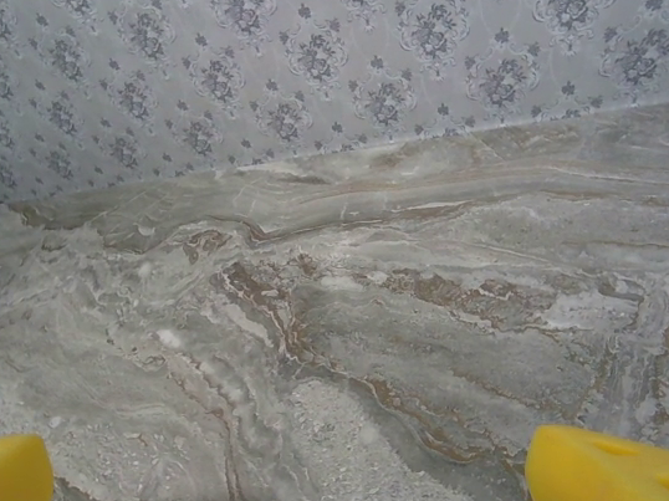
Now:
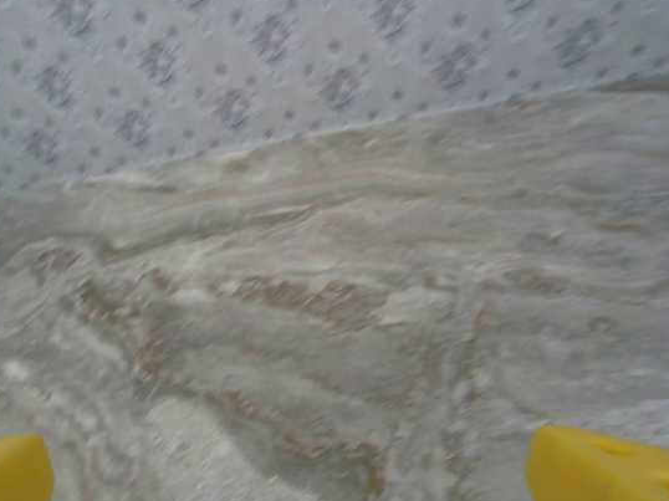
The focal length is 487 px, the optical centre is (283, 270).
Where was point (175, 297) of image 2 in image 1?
[322, 283]
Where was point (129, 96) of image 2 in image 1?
[285, 89]
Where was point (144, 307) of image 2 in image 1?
[291, 291]
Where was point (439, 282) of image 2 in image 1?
[618, 289]
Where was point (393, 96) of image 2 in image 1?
[563, 89]
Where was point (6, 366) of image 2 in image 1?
[162, 333]
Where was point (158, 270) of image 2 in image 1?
[305, 256]
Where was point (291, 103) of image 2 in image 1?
[448, 97]
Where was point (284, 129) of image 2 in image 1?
[436, 125]
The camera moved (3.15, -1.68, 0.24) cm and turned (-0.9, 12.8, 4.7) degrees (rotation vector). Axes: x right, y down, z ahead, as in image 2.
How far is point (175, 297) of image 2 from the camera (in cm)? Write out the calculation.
In image 1: (322, 283)
Lens distortion: small
Without the rotation = (322, 283) rotated by (0.9, -12.8, -4.7) degrees = (213, 277)
Parallax in x = 213 - 175 = 38 px
Pixels from centre = 213 - 283 = -70 px
Depth = (focal length * move right - pixels from centre * move ahead) / parallax = (487 * 3.15 - (-70) * 0.24) / 38 = (1534.05 - (-16.8)) / 38 = 1550.85 / 38 = 40.8 cm
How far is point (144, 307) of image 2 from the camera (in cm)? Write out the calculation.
In image 1: (291, 291)
Lens distortion: small
Without the rotation = (291, 291) rotated by (0.9, -12.8, -4.7) degrees = (182, 287)
Parallax in x = 182 - 144 = 38 px
Pixels from centre = 182 - 283 = -101 px
Depth = (focal length * move right - pixels from centre * move ahead) / parallax = (487 * 3.15 - (-101) * 0.24) / 38 = (1534.05 - (-24.24)) / 38 = 1558.29 / 38 = 41.0 cm
